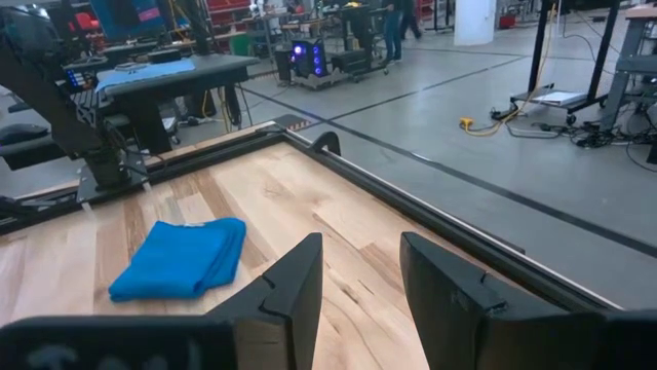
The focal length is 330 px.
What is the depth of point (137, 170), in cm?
67.0
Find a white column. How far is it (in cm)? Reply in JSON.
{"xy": [475, 30], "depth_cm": 555.5}
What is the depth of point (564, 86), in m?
3.388
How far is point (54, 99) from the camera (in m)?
0.497
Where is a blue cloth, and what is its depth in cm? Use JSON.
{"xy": [138, 76], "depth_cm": 102.4}
